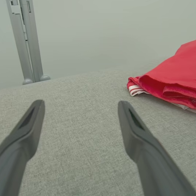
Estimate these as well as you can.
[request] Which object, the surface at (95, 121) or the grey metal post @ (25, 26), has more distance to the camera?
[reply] the grey metal post @ (25, 26)
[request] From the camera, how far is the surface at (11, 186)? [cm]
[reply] 5.9 cm
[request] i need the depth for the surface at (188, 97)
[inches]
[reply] 10.0 in
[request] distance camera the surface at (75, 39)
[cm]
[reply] 66.5 cm
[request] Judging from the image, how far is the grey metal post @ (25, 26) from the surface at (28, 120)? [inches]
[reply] 22.6 in
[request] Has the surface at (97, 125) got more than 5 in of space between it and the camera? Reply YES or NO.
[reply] YES
